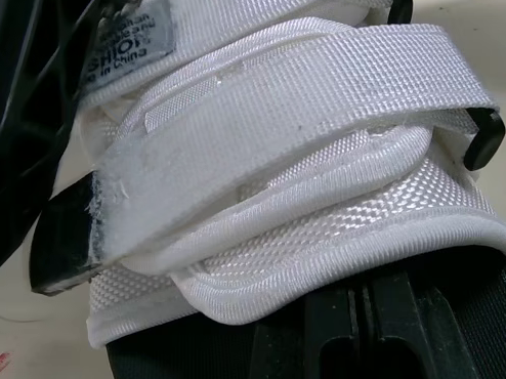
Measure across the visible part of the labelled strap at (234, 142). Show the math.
Real span ≈ 7.4 cm
Edge pixels: (96, 199), (456, 52)
Apparent span = sqrt((456 - 96)^2 + (199 - 52)^2) = 389 px
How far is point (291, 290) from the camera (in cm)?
6.0
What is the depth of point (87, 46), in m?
0.080
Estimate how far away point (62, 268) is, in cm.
7.5
